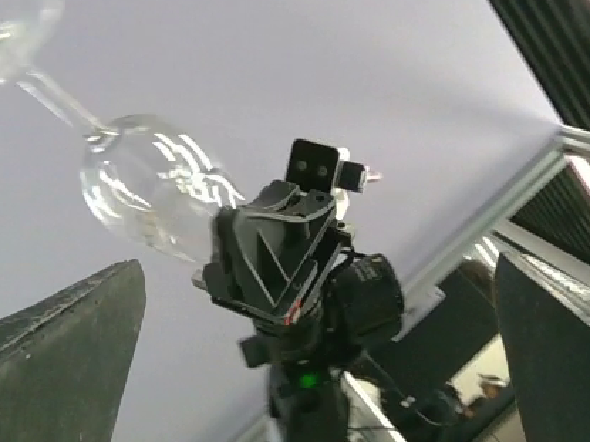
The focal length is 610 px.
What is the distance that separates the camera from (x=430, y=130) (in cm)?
81.9

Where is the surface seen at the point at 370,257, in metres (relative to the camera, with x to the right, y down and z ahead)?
(0.063, 0.030, 0.504)

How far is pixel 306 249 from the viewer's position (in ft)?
1.350

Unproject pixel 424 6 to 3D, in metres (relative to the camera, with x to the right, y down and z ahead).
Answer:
(0.166, -0.275, 0.760)

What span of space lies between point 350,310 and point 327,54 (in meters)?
0.385

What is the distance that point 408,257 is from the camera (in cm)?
87.5

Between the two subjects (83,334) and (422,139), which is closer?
(83,334)

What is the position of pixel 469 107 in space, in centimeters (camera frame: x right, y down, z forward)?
(24.1, -15.7, 82.1)

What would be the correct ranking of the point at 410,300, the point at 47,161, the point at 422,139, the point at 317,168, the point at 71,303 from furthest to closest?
the point at 410,300 → the point at 422,139 → the point at 47,161 → the point at 317,168 → the point at 71,303

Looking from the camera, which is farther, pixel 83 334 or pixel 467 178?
pixel 467 178

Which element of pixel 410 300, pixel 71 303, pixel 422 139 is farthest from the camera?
pixel 410 300

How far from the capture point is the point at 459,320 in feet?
3.273

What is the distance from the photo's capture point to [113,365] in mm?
129

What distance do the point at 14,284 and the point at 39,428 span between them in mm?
741

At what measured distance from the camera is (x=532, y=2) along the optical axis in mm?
2858

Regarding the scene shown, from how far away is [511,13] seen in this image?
310.0 centimetres

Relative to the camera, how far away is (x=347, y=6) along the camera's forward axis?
2.427 feet

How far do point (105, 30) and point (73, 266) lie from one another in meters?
0.292

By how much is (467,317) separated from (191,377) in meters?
0.449

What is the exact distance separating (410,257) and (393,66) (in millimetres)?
275

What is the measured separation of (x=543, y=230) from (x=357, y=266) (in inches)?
177.46

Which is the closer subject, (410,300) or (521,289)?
(521,289)

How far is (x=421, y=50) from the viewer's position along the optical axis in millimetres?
779
